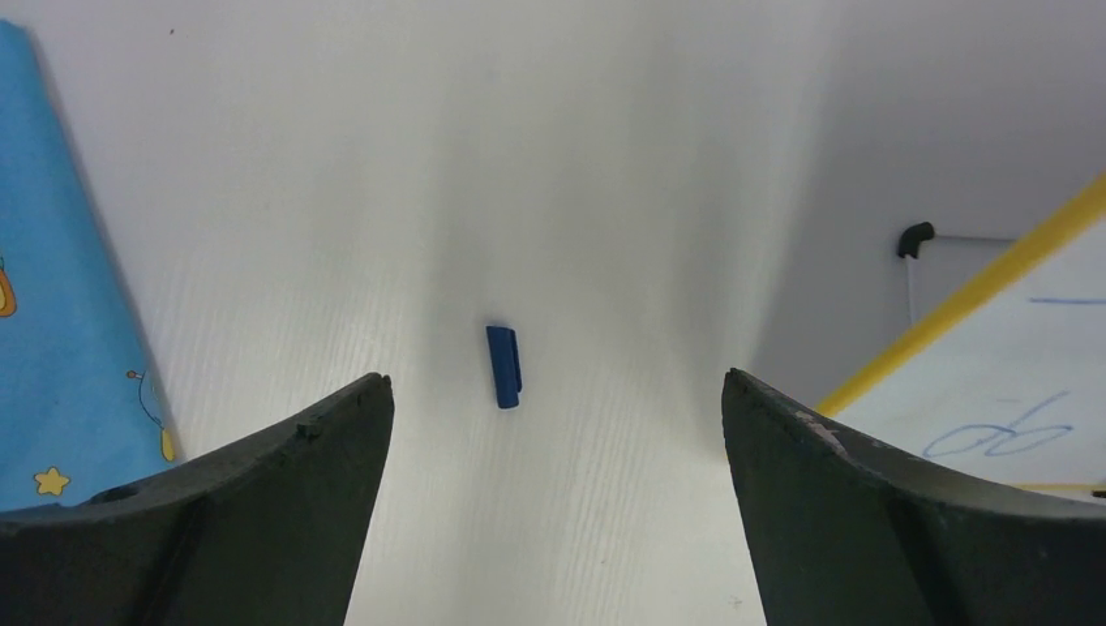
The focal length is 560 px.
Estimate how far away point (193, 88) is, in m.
0.26
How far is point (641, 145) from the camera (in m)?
0.30
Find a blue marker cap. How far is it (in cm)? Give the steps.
Location: (501, 335)
Opposite edges: (500, 327), (512, 407)
Span in the image = sqrt((512 - 500)^2 + (407 - 327)^2) = 81 px
Real span: about 4.1 cm
Distance = focal length * real span / span in the image = 560 * 4.1 / 81 = 28.3 cm
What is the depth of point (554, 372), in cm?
29.3
